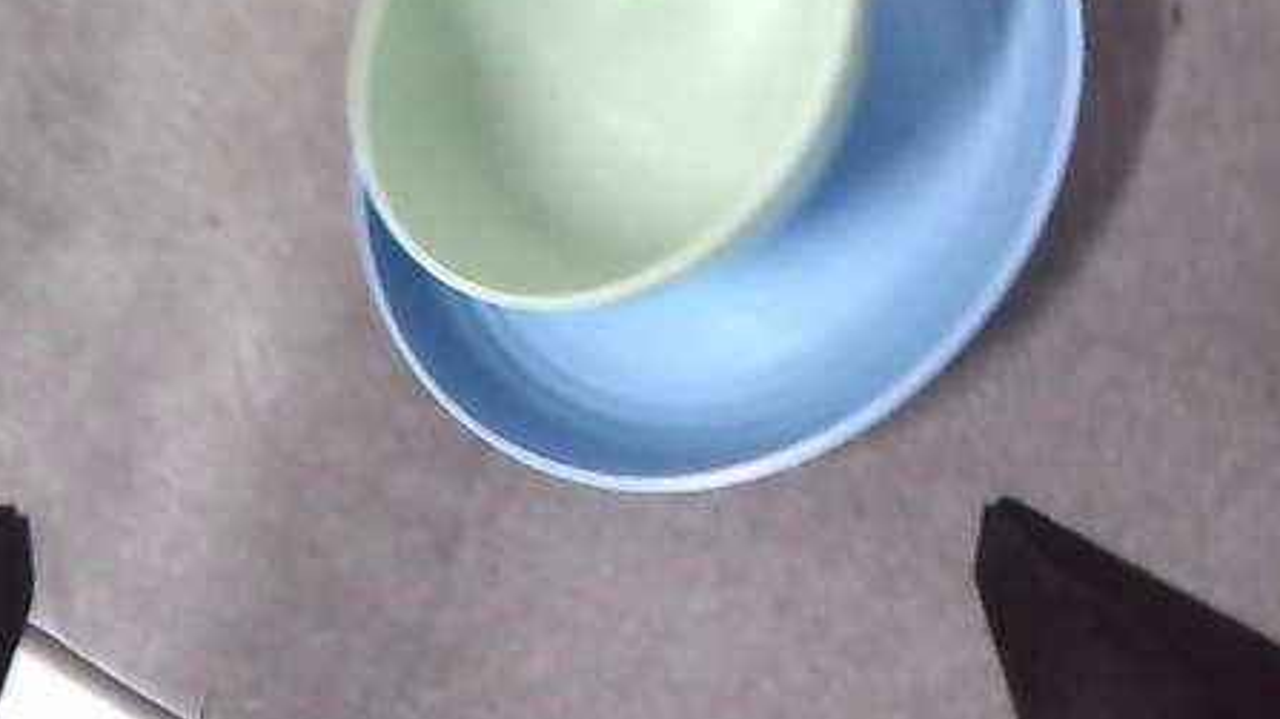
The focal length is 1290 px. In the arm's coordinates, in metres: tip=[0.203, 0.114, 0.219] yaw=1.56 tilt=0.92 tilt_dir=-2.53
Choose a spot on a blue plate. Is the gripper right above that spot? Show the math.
Blue plate: pixel (720, 379)
Spot straight below the gripper: (1067, 625)
Offset right in the picture ≈ -0.072 m
Offset up in the picture ≈ 0.060 m
Picture right, in the arm's axes = (cos(yaw), sin(yaw)) = (cos(1.56), sin(1.56)) = (0.011, 1.000)
Picture up, in the arm's axes = (-sin(yaw), cos(yaw)) = (-1.000, 0.011)
Move = offset right × picture right + offset up × picture up = -0.072 × (0.011, 1.000) + 0.060 × (-1.000, 0.011) = (-0.061, -0.071) m
Target = tip + move = (0.203, 0.114) + (-0.061, -0.071) = (0.142, 0.043) m
Distance to move = √((-0.061)² + (-0.071)²) = 0.094 m
Lined up (within 0.02 m)? 0.094 ≥ 0.02, so no
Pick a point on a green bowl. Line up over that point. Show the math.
Green bowl: pixel (605, 73)
Spot straight below the gripper: (1067, 625)
Offset right in the picture ≈ -0.100 m
Offset up in the picture ≈ 0.150 m
Picture right, in the arm's axes = (cos(yaw), sin(yaw)) = (cos(1.56), sin(1.56)) = (0.011, 1.000)
Picture up, in the arm's axes = (-sin(yaw), cos(yaw)) = (-1.000, 0.011)
Move = offset right × picture right + offset up × picture up = -0.100 × (0.011, 1.000) + 0.150 × (-1.000, 0.011) = (-0.151, -0.098) m
Target = tip + move = (0.203, 0.114) + (-0.151, -0.098) = (0.052, 0.016) m
Distance to move = √((-0.151)² + (-0.098)²) = 0.180 m
Already lined up (within 0.02 m)? 0.180 ≥ 0.02, so no
